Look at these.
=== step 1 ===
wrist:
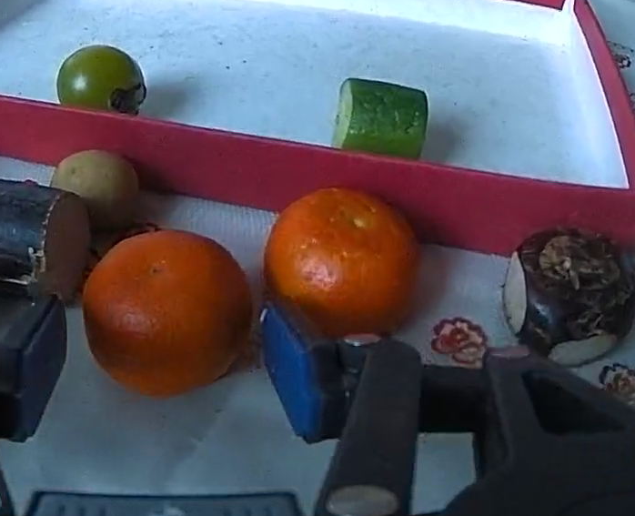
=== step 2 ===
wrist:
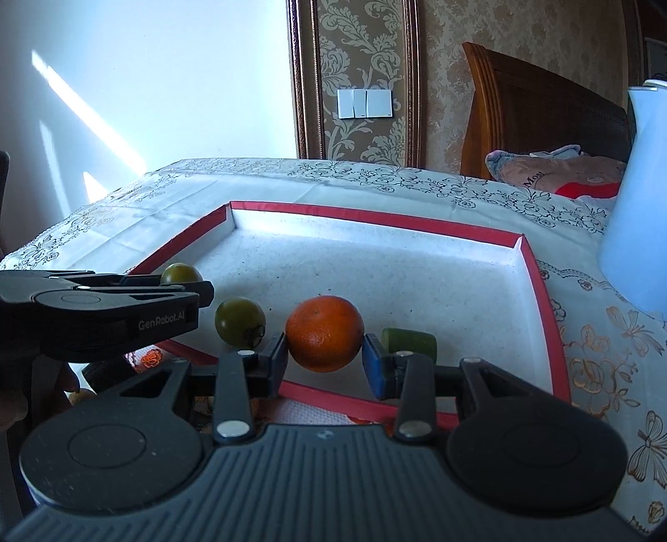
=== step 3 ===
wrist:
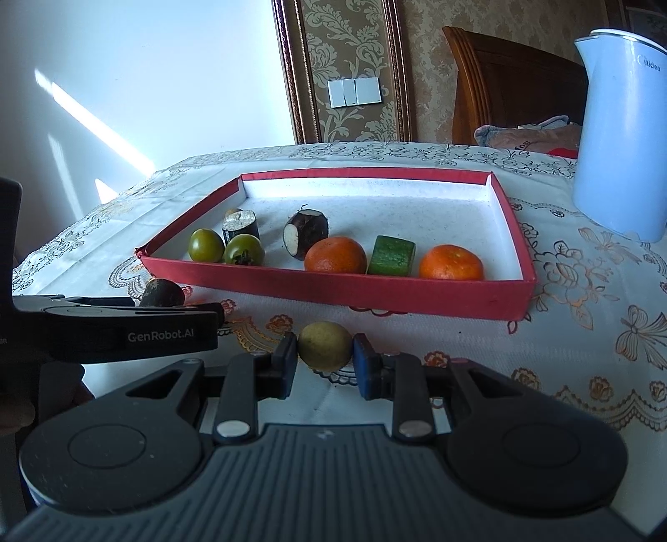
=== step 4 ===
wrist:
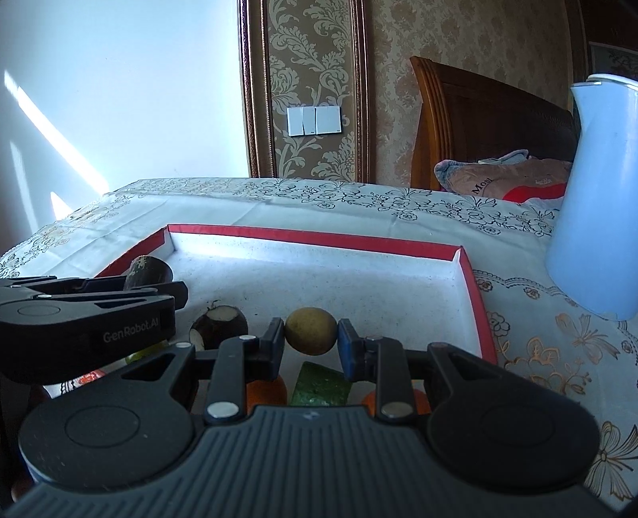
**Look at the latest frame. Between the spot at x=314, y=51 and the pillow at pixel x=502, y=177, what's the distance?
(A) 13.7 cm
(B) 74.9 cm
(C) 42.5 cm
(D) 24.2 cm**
(B)

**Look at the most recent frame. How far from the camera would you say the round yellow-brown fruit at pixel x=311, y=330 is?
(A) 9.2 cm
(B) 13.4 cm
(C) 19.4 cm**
(B)

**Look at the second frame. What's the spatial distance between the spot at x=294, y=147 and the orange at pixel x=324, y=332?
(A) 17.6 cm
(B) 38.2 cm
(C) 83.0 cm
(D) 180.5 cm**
(C)

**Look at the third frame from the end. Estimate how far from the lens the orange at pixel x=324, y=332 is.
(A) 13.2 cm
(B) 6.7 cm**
(A)

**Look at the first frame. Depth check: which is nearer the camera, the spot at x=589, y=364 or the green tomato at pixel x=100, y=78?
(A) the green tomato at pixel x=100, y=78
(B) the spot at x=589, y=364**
(B)

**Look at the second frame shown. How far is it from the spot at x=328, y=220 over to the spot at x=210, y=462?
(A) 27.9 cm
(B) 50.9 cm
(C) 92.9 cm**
(A)

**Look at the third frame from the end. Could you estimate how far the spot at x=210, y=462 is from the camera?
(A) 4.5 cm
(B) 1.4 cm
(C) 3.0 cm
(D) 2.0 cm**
(A)

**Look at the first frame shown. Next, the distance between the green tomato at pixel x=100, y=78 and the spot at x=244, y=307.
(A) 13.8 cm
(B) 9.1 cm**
(A)

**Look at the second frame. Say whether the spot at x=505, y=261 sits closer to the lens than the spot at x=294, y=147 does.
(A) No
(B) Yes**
(B)

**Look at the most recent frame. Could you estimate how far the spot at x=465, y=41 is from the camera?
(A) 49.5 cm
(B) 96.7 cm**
(B)

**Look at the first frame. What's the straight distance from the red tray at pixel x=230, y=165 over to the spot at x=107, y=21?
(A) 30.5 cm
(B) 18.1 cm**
(B)

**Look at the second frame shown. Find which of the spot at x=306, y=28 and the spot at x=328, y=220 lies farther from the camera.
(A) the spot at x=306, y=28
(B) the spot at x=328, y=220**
(A)

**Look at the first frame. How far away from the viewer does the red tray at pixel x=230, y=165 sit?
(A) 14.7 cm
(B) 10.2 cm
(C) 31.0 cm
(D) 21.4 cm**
(D)

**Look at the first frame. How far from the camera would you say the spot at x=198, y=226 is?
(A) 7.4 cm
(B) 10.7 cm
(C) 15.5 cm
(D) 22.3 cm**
(D)

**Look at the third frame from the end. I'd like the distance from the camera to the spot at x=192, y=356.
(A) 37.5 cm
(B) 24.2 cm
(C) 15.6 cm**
(C)

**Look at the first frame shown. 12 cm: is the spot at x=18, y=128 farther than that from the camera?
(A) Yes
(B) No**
(A)

